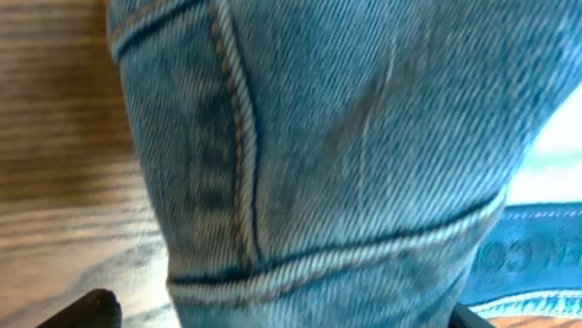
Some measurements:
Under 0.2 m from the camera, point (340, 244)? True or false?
True
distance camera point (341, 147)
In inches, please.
About 2.6 in.
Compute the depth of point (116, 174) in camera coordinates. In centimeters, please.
Looks like 11.4 cm.
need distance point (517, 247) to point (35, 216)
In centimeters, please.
Straight line: 13.5 cm.
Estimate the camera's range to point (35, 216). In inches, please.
4.5 in or so.
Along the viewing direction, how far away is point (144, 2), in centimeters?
The depth is 8.0 cm.
